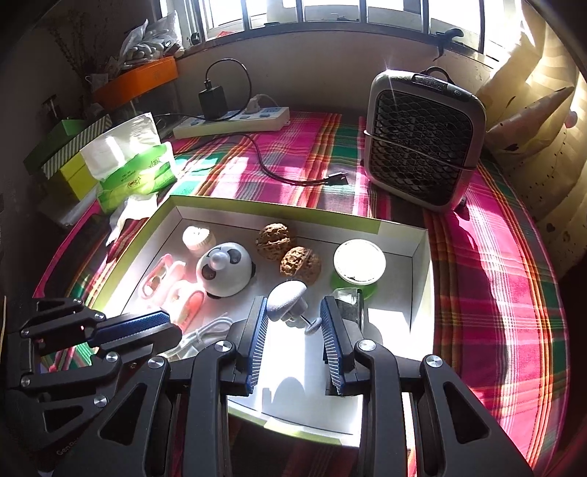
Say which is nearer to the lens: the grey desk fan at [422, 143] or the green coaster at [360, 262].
the green coaster
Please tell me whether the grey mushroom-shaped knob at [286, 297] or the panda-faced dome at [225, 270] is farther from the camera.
the panda-faced dome
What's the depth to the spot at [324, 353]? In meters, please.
roughly 0.130 metres
